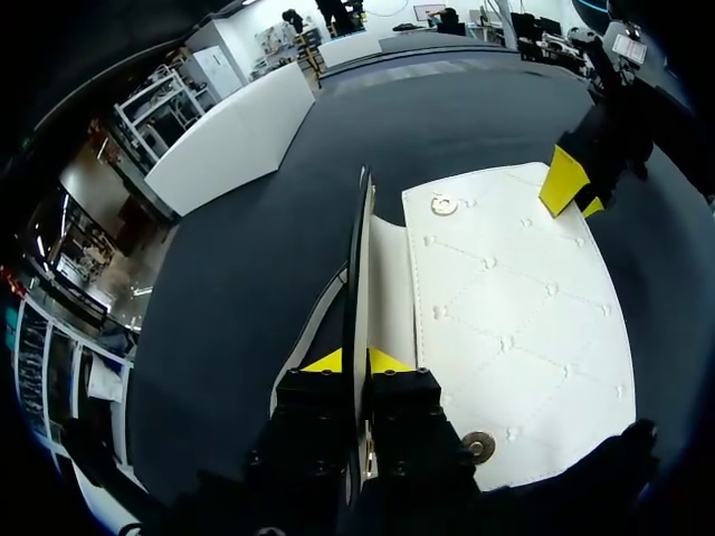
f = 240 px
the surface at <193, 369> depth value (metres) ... 0.215
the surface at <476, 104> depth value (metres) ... 0.319
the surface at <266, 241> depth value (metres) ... 0.280
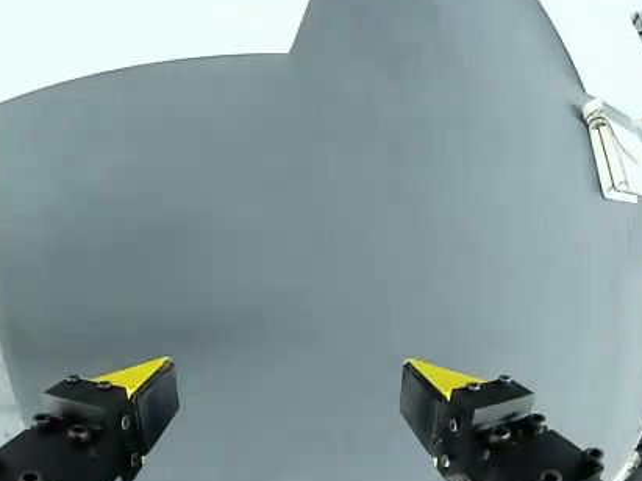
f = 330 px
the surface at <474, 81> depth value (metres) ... 0.342
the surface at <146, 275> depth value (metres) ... 0.225
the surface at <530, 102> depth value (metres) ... 0.376
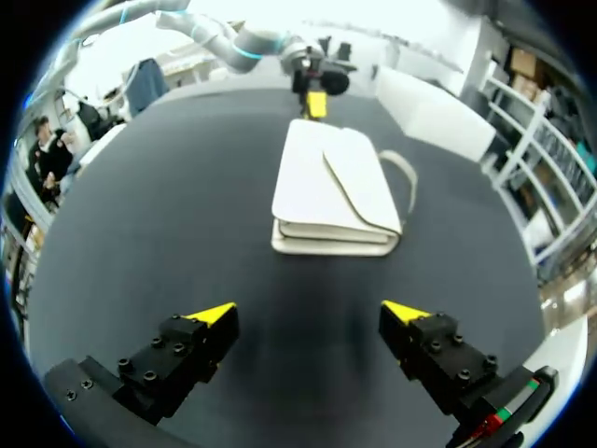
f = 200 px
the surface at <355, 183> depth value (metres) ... 0.202
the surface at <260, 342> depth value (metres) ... 0.161
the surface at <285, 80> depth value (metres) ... 0.649
